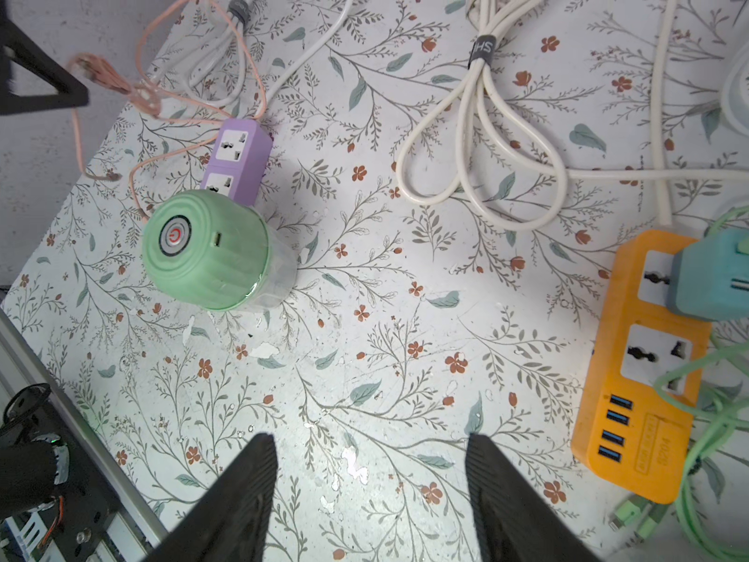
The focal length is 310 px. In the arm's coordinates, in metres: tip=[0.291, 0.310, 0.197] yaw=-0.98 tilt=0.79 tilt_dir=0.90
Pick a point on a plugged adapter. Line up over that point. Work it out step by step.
Plugged adapter: at (722, 278)
Going straight down, the gripper lands at: (436, 402)
Gap right in the picture ≈ 0.161 m
Gap up in the picture ≈ 0.068 m
Picture right, in the arm's axes = (cos(yaw), sin(yaw)) = (cos(-0.98), sin(-0.98)) = (0.557, -0.830)
Picture up, in the arm's axes = (-sin(yaw), cos(yaw)) = (0.830, 0.557)
Move = gap right × picture right + gap up × picture up = 0.161 × (0.557, -0.830) + 0.068 × (0.830, 0.557) = (0.146, -0.096) m
Target = tip + move = (0.291, 0.310) + (0.146, -0.096) = (0.437, 0.214) m
Length of the move = √(0.146² + (-0.096)²) = 0.175 m
Already lined up (within 0.02 m)? 0.175 ≥ 0.02, so no
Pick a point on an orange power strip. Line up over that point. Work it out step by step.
Orange power strip: at (639, 369)
Going straight down, the gripper lands at: (436, 402)
Gap right in the picture ≈ 0.134 m
Gap up in the picture ≈ 0.024 m
Picture right, in the arm's axes = (cos(yaw), sin(yaw)) = (cos(-0.98), sin(-0.98)) = (0.557, -0.830)
Picture up, in the arm's axes = (-sin(yaw), cos(yaw)) = (0.830, 0.557)
Move = gap right × picture right + gap up × picture up = 0.134 × (0.557, -0.830) + 0.024 × (0.830, 0.557) = (0.095, -0.098) m
Target = tip + move = (0.291, 0.310) + (0.095, -0.098) = (0.386, 0.212) m
Length of the move = √(0.095² + (-0.098)²) = 0.136 m
Already lined up (within 0.02 m)? 0.136 ≥ 0.02, so no
